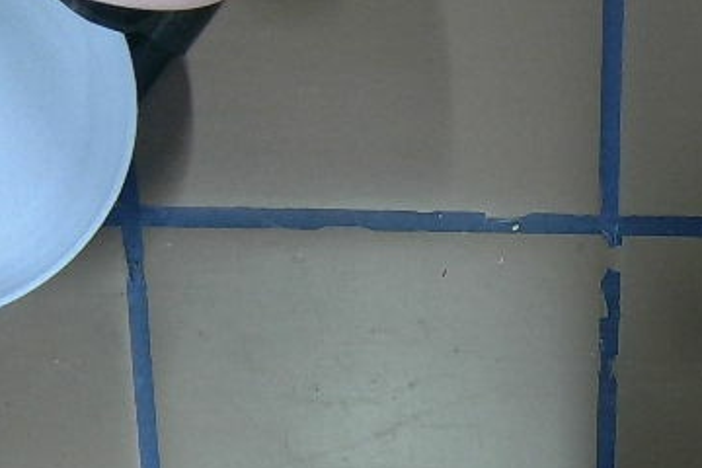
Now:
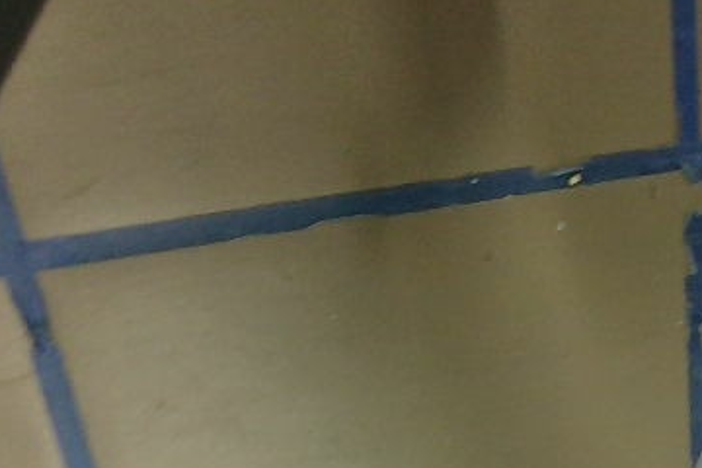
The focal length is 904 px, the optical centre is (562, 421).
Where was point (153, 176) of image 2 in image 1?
[225, 178]
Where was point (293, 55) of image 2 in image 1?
[328, 113]
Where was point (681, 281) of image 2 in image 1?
[596, 321]
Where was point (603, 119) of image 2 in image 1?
[542, 187]
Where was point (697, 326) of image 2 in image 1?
[607, 360]
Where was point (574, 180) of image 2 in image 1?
[515, 228]
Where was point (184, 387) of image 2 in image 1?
[218, 324]
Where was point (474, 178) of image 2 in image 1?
[441, 214]
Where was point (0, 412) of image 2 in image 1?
[101, 316]
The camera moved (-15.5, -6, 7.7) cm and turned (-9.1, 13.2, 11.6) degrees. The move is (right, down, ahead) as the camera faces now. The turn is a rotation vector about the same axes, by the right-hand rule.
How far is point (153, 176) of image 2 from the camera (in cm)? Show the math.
Same point in image 1: (225, 178)
Lens distortion: small
Without the rotation = (225, 178) rotated by (9.1, -13.2, -11.6) degrees = (-137, 83)
Shift in x = -137 − 153 = -290 px
Pixels from centre = -137 − 562 = -699 px
Depth = (focal length × move right − pixels from centre × move ahead) / shift = (904 × (-15.5) − (-699) × 7.7) / (-290) = (-14012 − (-5382.3)) / (-290) = -8629.7 / (-290) = 29.8 cm
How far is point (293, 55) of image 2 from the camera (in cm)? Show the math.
Same point in image 1: (328, 113)
Lens distortion: small
Without the rotation = (328, 113) rotated by (9.1, -13.2, -11.6) degrees = (-26, -13)
Shift in x = -26 − 293 = -319 px
Pixels from centre = -26 − 562 = -588 px
Depth = (focal length × move right − pixels from centre × move ahead) / shift = (904 × (-15.5) − (-588) × 7.7) / (-319) = (-14012 − (-4527.6)) / (-319) = -9484.4 / (-319) = 29.7 cm
